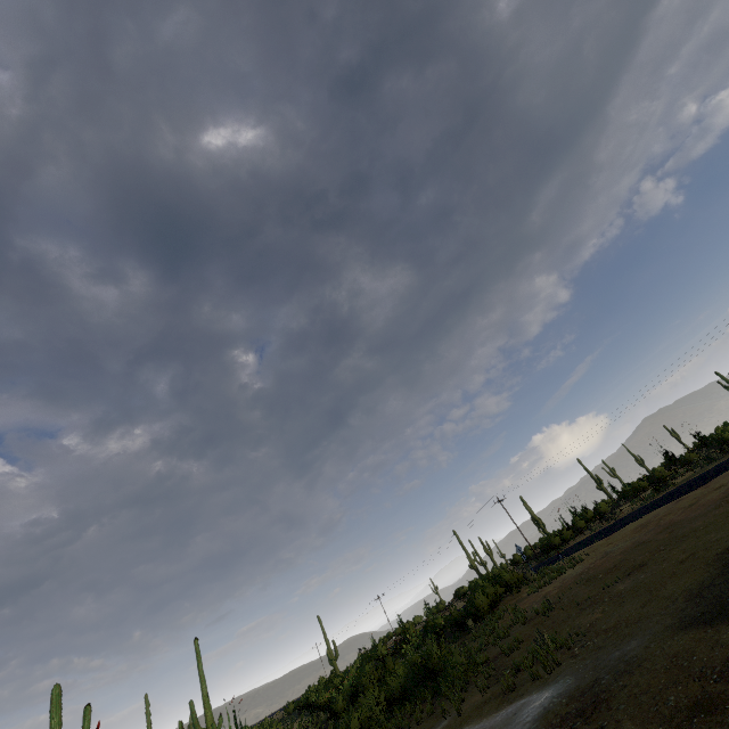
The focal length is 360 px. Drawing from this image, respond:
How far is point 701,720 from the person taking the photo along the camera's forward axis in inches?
193

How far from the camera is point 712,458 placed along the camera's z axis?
96.7 feet

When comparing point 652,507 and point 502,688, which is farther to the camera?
point 652,507

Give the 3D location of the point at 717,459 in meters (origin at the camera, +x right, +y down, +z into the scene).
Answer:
(28.43, 7.67, 29.39)

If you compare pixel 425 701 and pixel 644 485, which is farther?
pixel 644 485

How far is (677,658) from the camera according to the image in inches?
256

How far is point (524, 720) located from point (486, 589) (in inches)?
812

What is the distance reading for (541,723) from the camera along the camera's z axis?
7.39 meters

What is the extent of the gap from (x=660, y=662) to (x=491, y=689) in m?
7.18

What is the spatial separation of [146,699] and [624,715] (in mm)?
60897

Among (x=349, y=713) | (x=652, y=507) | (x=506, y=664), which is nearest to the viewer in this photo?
(x=506, y=664)

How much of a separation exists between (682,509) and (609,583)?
823 centimetres

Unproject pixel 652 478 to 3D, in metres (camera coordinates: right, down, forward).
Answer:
(30.75, 12.24, 38.97)

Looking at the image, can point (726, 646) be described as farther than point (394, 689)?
No

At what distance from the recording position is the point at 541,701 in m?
8.45

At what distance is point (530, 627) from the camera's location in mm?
16203

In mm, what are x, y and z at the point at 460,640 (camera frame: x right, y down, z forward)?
(6424, 18436, 24328)

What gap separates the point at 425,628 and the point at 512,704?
93.3 ft

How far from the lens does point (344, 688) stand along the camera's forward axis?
25562mm

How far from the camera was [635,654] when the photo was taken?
7625 millimetres

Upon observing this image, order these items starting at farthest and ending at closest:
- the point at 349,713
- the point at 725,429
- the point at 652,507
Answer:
the point at 725,429, the point at 652,507, the point at 349,713

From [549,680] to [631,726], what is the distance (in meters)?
4.54

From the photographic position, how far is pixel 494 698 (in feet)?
35.1
